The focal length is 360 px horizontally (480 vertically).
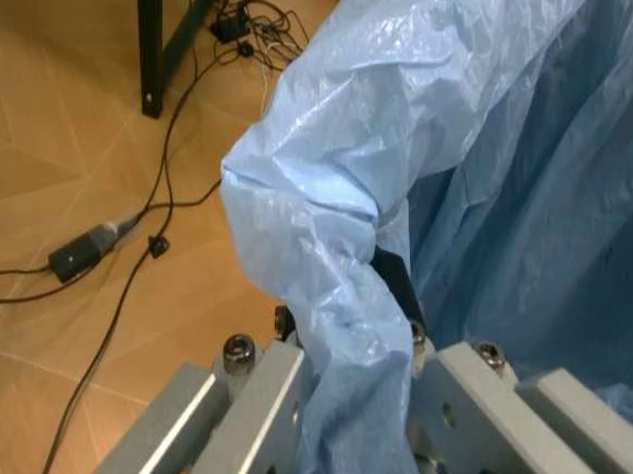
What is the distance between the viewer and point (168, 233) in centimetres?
93.4

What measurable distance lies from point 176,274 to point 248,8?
1.141 m

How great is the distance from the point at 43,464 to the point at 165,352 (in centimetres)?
25.1

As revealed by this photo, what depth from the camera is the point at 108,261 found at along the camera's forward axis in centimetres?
84.4

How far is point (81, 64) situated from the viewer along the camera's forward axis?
44.95 inches

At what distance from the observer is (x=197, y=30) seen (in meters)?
1.378

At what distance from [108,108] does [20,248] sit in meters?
0.429

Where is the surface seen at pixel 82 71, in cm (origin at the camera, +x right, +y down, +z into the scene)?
(-74.9, -39.8, 112.5)

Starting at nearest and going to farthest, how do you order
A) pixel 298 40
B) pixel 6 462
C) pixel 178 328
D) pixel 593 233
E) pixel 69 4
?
pixel 593 233, pixel 6 462, pixel 178 328, pixel 69 4, pixel 298 40

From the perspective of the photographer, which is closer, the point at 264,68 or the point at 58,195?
the point at 58,195

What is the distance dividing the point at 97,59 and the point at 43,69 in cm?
15.5

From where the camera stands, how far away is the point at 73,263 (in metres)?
0.785

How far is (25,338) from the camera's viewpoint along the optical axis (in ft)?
2.328

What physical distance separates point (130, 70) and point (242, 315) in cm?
78.7

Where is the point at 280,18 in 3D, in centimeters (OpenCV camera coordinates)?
(-16.8, -77.4, 167.8)

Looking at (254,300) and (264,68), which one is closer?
(254,300)

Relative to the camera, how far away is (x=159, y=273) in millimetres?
871

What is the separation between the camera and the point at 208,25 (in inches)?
57.57

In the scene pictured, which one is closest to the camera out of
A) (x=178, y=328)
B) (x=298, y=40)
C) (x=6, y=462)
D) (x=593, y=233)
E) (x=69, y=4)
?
(x=593, y=233)

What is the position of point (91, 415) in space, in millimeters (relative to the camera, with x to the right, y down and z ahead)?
(-441, 263, 682)

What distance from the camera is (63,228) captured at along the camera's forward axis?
0.847 metres
